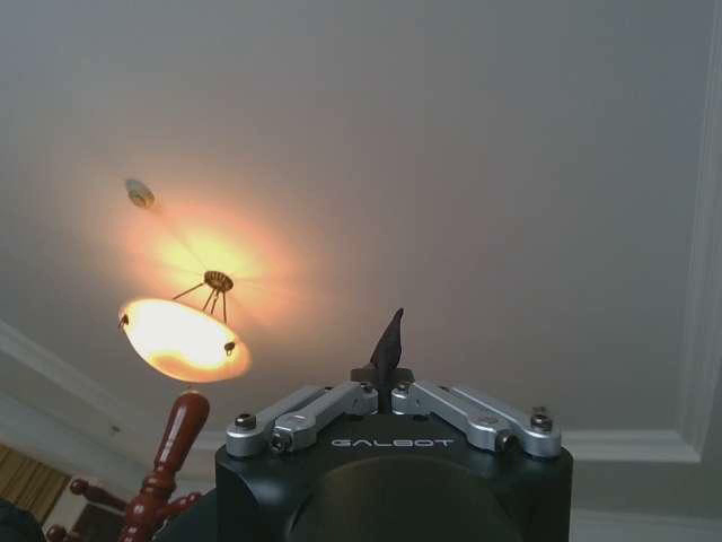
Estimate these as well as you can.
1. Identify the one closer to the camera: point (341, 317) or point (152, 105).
point (152, 105)
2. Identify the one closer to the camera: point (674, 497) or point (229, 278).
point (229, 278)
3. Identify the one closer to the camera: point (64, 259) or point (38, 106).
point (38, 106)
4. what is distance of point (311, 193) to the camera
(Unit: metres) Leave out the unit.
1.60
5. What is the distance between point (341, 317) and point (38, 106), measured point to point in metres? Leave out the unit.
1.45
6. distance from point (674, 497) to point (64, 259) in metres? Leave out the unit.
3.76
